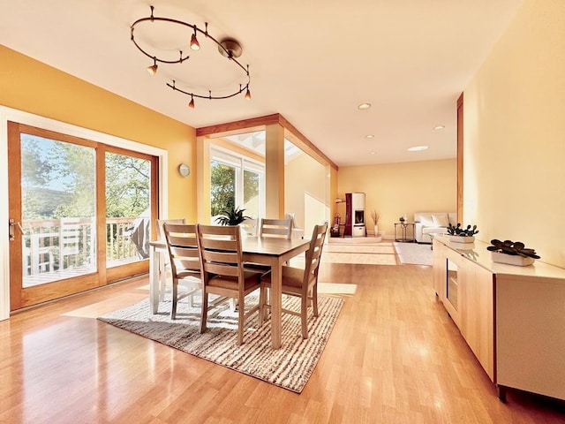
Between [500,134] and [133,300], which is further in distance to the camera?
[133,300]

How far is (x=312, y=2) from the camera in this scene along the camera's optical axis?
1.86m

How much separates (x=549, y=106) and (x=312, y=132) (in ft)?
12.2

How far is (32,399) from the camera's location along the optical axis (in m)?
1.39

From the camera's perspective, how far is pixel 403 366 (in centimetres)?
169

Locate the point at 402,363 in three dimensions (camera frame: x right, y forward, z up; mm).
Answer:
(805, 1717, -1018)

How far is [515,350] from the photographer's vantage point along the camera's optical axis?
134 cm

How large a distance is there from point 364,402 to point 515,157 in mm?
2053

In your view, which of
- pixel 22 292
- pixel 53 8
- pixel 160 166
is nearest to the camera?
pixel 53 8

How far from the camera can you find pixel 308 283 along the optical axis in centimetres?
204

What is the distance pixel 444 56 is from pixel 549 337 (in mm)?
2522

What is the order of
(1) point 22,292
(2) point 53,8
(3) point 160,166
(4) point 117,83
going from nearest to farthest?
(2) point 53,8
(1) point 22,292
(4) point 117,83
(3) point 160,166

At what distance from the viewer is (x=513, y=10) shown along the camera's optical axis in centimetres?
191

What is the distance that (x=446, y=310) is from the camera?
2.54m

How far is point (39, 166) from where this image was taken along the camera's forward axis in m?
2.76

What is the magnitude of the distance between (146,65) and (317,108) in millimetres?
2253

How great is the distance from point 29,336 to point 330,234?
7360 mm

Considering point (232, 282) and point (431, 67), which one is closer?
point (232, 282)

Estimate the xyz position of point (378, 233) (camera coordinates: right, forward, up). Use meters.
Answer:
(3.30, 8.78, -0.74)

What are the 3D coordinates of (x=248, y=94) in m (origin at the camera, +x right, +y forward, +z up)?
(-0.35, 2.62, 1.20)

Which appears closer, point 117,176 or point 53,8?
point 53,8

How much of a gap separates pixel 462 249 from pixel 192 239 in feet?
7.29

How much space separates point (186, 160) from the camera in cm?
459
